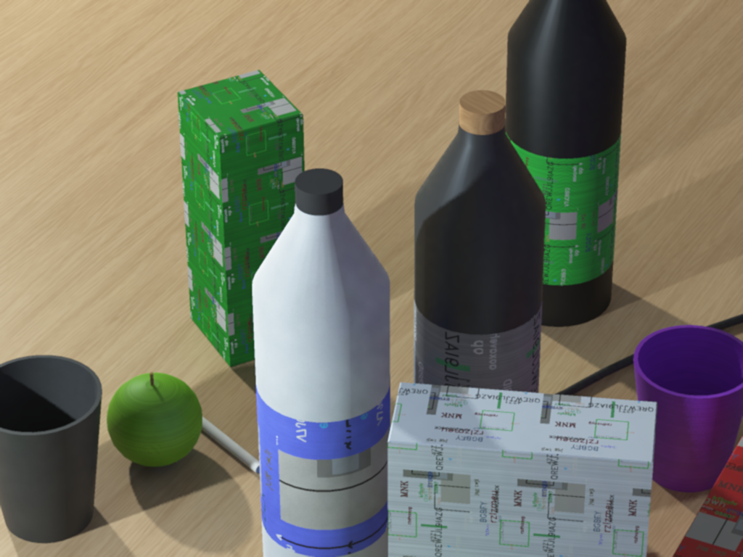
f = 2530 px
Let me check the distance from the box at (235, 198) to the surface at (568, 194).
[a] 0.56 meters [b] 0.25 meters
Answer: b
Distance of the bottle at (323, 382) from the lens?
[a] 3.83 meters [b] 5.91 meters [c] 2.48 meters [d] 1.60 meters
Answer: d
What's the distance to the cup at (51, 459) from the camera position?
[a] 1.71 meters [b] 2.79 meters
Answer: a
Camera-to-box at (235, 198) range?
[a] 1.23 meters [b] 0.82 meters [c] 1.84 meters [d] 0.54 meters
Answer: c
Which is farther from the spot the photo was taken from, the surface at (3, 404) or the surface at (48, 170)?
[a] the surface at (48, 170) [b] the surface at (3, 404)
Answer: a
